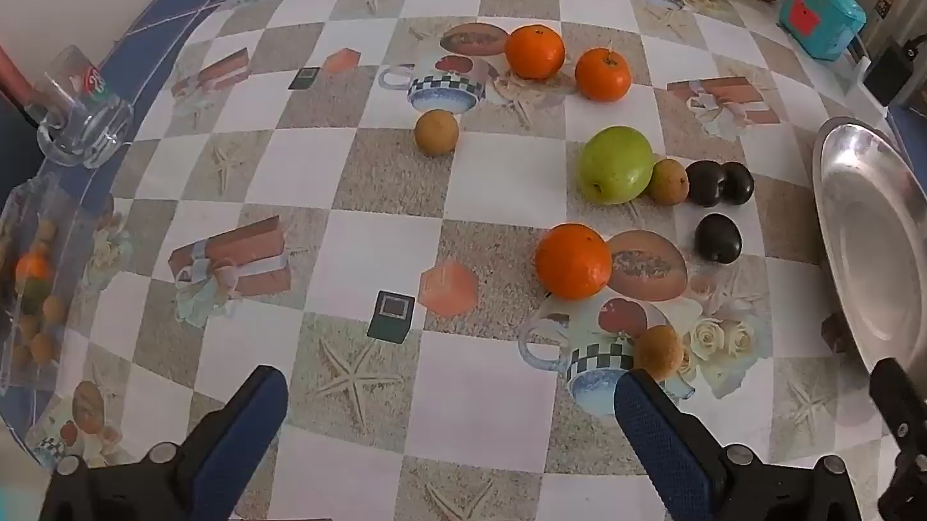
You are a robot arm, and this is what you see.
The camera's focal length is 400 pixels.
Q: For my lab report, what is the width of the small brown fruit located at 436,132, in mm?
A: 25 millimetres
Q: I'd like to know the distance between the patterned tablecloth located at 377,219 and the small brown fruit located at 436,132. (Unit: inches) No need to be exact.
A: 2 inches
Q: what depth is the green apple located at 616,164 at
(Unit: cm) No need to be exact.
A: 18 centimetres
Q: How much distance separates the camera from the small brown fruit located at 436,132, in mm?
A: 213 millimetres
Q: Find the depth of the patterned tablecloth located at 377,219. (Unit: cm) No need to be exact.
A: 22 centimetres
